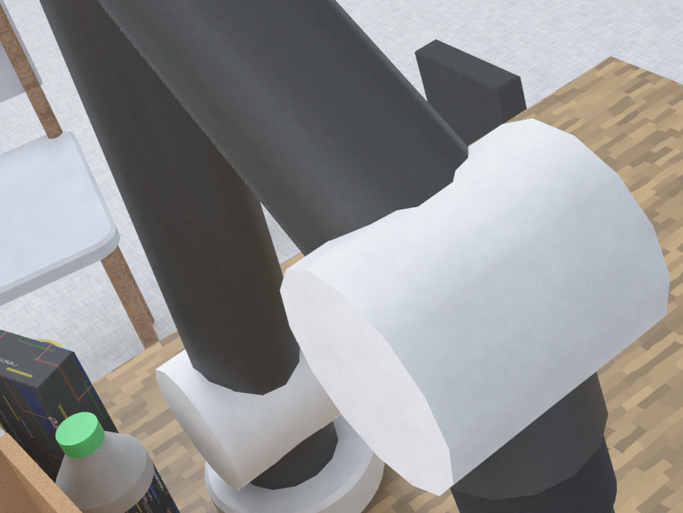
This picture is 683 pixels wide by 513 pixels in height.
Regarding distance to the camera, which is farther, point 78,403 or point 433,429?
point 78,403

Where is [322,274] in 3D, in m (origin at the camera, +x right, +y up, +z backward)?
(-0.007, -0.006, -0.421)

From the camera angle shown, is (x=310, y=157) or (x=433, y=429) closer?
(x=433, y=429)

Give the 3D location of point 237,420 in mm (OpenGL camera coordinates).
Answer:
(-69, -108, -792)

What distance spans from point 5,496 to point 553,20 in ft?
7.719

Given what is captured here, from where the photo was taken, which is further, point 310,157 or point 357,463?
point 357,463

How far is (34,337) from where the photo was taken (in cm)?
245.7

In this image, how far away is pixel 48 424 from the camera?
85.3 centimetres

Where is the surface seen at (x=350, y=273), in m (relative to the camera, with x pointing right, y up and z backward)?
(0.003, -0.006, -0.417)

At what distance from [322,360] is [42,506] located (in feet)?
1.223

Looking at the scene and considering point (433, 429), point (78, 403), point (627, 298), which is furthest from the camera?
point (78, 403)

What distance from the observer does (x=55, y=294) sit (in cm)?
255.7

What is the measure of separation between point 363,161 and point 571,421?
0.129 m

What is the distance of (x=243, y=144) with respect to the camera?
47.2 cm

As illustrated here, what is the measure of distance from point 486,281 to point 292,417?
1.373 feet

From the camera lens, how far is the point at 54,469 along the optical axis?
90.8cm

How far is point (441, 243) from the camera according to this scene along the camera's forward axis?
0.420m

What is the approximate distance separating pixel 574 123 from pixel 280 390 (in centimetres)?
51.6

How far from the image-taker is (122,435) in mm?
838

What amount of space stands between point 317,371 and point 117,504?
372 mm

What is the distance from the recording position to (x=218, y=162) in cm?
67.4

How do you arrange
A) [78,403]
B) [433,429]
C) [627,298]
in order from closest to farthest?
[433,429], [627,298], [78,403]

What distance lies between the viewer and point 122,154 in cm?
65.8
